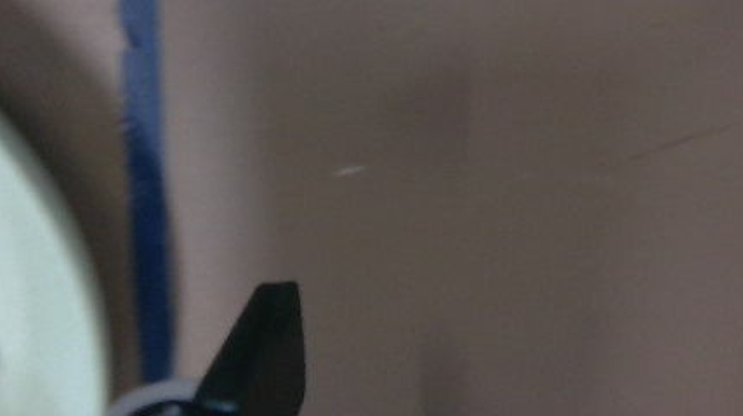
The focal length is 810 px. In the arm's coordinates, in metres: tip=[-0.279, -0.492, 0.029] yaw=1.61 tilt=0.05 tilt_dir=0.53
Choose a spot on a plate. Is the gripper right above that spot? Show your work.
Plate: at (6, 283)
Spot straight below the gripper: (532, 234)
Gap right in the image ≈ -0.127 m
Gap up in the image ≈ -0.010 m
Image right, in the arm's axes = (cos(yaw), sin(yaw)) = (cos(1.61), sin(1.61)) = (-0.039, 0.999)
Image up, in the arm's axes = (-sin(yaw), cos(yaw)) = (-0.999, -0.039)
Move = gap right × image right + gap up × image up = -0.127 × (-0.039, 0.999) + (-0.010) × (-0.999, -0.039) = (0.015, -0.126) m
New position = tip + move = (-0.279, -0.492) + (0.015, -0.126) = (-0.264, -0.618) m
Distance to move = √(0.015² + (-0.126)²) = 0.127 m
Lined up (within 0.02 m)? 0.127 ≥ 0.02, so no
